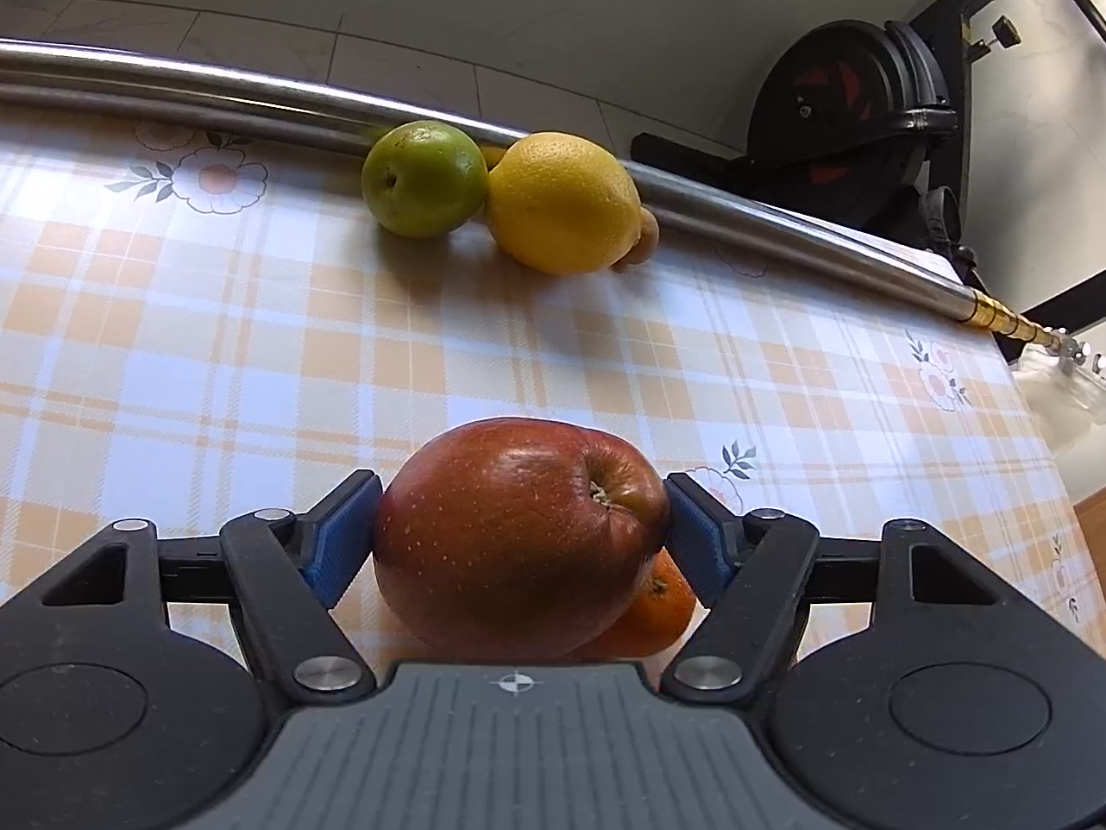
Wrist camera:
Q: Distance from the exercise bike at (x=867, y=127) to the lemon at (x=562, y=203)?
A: Close to 102.5 centimetres.
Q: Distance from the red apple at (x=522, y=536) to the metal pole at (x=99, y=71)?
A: Close to 24.8 centimetres.
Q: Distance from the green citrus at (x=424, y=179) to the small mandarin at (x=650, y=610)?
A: Close to 16.3 centimetres.
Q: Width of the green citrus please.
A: 4.8 centimetres
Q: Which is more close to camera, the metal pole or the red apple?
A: The red apple is closer.
